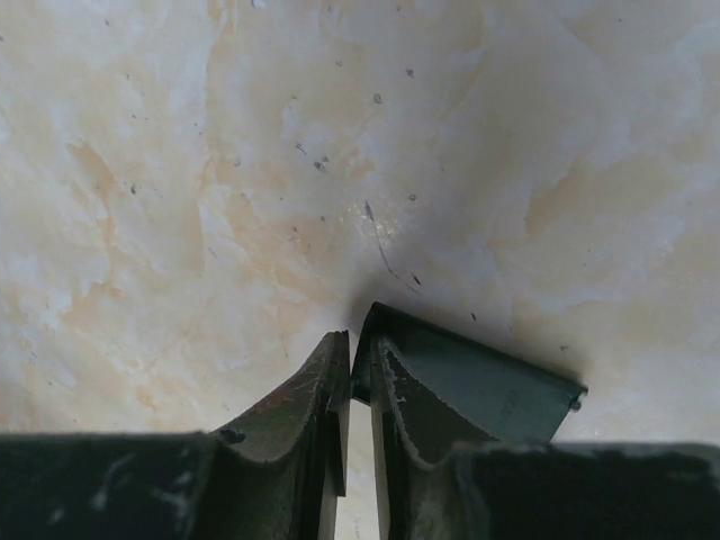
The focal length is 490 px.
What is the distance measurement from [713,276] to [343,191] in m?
0.090

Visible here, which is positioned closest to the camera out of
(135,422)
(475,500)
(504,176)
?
(475,500)

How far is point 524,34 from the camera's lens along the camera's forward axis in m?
0.098

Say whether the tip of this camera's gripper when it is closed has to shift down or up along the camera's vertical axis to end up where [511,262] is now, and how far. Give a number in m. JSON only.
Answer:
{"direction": "up", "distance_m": 0.023}

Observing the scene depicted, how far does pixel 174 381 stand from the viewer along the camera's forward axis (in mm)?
211

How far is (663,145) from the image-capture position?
9.7 centimetres

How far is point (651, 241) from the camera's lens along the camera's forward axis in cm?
10.6

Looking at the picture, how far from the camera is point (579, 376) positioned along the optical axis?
130 mm

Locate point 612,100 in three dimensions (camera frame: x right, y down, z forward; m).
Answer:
(0.051, -0.034, 0.097)

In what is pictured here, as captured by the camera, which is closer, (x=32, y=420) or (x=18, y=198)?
(x=18, y=198)

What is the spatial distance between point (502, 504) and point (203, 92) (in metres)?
0.133

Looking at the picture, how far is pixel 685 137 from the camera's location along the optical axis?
0.311 feet

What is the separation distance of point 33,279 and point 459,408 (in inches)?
7.60

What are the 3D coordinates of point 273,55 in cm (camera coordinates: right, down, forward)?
(-2.1, -5.4, 12.2)

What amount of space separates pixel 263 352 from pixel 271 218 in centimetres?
5.6

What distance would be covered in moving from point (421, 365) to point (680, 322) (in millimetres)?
67

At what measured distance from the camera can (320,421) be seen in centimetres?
8.1

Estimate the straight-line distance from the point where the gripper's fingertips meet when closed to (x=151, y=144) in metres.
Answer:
0.088

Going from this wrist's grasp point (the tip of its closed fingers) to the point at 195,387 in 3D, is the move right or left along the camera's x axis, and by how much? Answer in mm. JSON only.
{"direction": "left", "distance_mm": 69}

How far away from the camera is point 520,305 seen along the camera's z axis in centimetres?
12.7

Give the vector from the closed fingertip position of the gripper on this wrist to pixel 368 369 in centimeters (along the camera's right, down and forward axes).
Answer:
(0.3, 0.9, 0.2)

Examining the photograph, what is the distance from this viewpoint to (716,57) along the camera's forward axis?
0.285 feet

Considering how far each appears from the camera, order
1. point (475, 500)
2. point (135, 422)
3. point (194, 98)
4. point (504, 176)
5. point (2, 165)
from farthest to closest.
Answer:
point (135, 422) → point (2, 165) → point (194, 98) → point (504, 176) → point (475, 500)

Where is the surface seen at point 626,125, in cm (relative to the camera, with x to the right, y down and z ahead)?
(5.4, -3.0, 9.8)

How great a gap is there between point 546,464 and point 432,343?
0.358ft

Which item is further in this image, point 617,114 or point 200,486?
point 617,114

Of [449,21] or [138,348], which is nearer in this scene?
[449,21]
